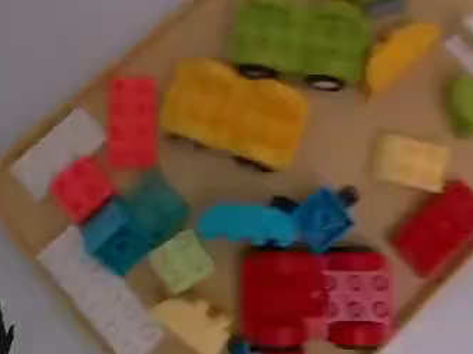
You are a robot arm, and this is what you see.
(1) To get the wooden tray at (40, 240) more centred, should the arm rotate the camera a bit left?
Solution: yes
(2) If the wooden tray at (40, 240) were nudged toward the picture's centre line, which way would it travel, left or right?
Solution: right
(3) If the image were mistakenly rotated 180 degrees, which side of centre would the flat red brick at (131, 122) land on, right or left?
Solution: right
